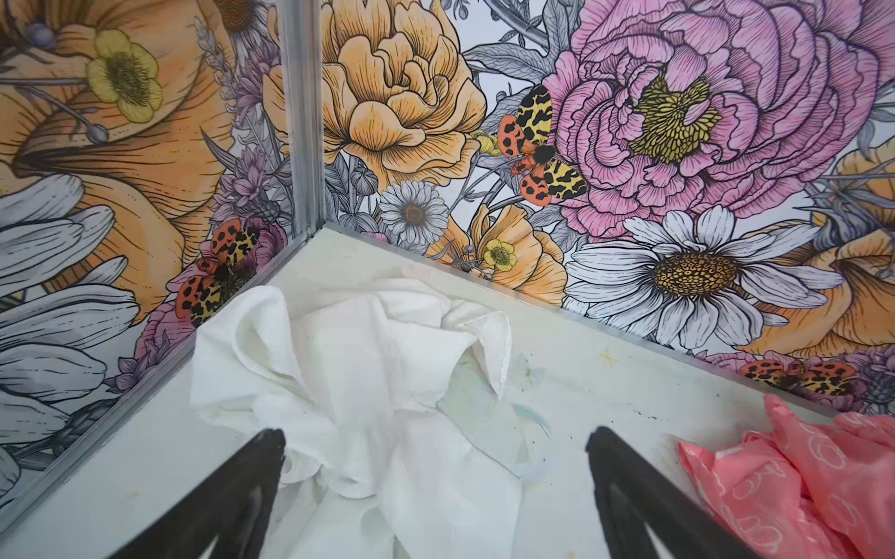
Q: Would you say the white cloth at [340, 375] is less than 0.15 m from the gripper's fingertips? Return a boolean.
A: false
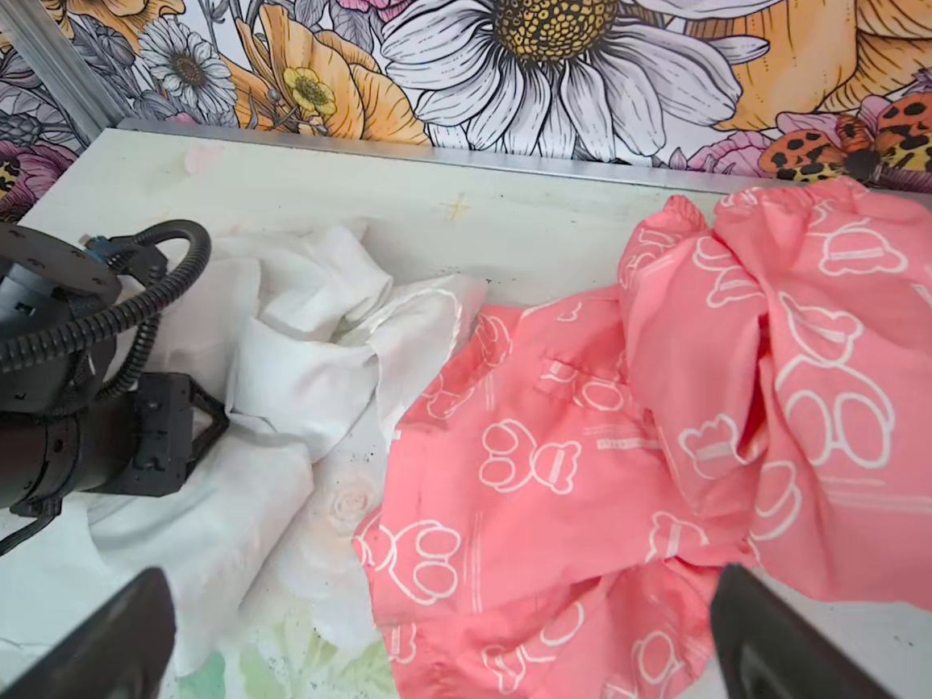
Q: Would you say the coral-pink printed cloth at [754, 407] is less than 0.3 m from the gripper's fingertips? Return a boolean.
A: true
